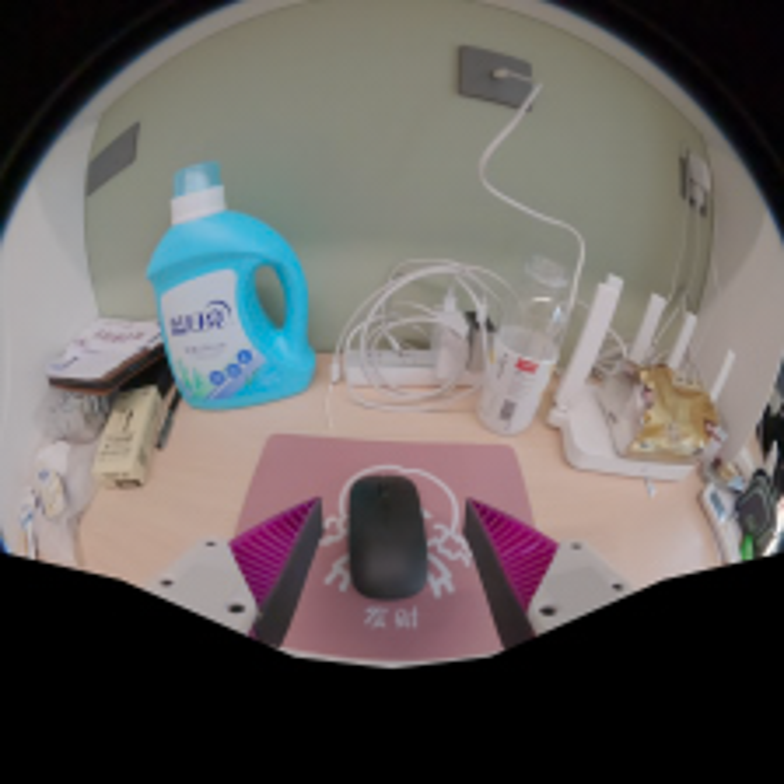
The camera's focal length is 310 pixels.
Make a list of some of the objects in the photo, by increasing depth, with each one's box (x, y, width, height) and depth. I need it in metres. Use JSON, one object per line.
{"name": "pink mouse pad", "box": [238, 434, 294, 231], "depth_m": 0.172}
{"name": "black computer mouse", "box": [350, 476, 77, 122], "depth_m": 0.217}
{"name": "clear plastic bottle", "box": [480, 256, 94, 178], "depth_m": 0.255}
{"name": "white plastic cup", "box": [476, 326, 80, 108], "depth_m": 0.258}
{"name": "white wifi router", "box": [550, 276, 185, 204], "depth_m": 0.277}
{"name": "blue detergent bottle", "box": [147, 161, 168, 249], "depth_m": 0.282}
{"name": "white power strip", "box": [343, 350, 133, 38], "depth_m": 0.363}
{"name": "white cable", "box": [332, 262, 186, 148], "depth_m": 0.383}

